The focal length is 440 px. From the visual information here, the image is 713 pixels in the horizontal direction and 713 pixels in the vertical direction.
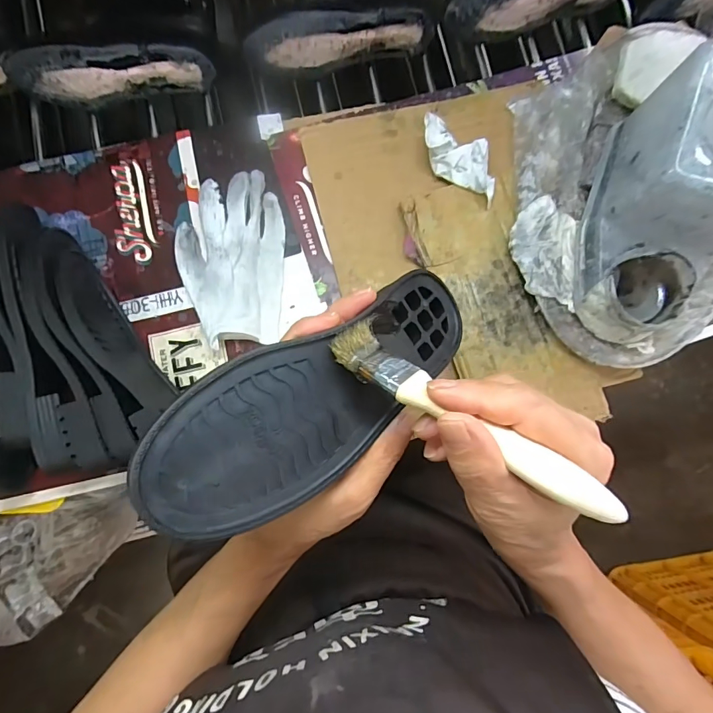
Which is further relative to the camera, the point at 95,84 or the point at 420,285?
the point at 95,84

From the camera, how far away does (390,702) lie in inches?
7.15

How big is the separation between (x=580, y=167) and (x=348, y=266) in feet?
0.83

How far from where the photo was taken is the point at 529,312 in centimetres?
41.3

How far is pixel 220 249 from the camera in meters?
0.42

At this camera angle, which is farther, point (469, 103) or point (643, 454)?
point (643, 454)

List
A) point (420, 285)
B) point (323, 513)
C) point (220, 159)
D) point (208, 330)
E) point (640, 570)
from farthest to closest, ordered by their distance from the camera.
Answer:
point (640, 570) → point (220, 159) → point (208, 330) → point (420, 285) → point (323, 513)

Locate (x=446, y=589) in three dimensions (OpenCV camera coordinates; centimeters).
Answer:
(7.2, 18.6, 34.9)

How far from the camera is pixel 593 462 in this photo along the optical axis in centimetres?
18.6

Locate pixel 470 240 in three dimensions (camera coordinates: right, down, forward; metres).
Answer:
(0.110, -0.111, 0.419)

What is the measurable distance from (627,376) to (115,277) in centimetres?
50.6

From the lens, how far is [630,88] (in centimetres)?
41.6

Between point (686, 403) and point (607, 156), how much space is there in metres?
1.01

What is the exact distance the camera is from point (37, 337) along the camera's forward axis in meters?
0.34

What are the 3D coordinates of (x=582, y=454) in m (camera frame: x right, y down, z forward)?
(0.096, 0.042, 0.185)

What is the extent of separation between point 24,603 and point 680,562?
150.6 centimetres

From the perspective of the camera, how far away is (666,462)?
47.04 inches

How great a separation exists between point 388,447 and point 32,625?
3.391ft

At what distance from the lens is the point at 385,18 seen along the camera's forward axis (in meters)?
0.45

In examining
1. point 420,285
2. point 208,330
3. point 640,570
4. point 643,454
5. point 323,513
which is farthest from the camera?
point 643,454

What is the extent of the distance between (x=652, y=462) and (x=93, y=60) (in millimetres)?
1461

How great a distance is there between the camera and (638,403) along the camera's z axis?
120.1 cm

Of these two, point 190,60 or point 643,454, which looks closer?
point 190,60
